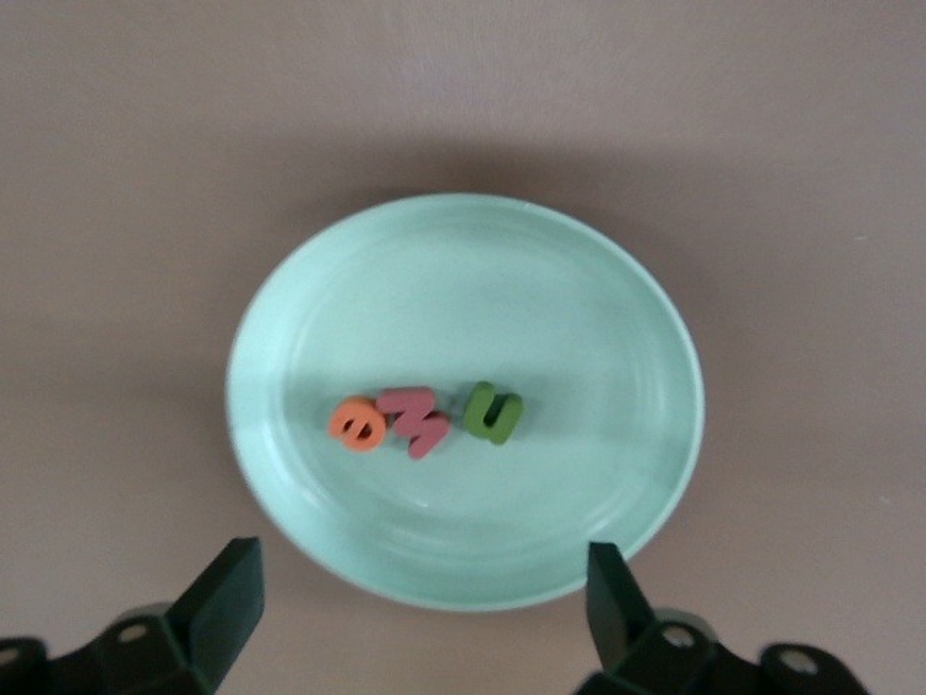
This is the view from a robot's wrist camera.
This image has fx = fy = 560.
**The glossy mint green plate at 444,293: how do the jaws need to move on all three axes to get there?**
right by 0.002 m, up by 0.075 m and forward by 0.080 m

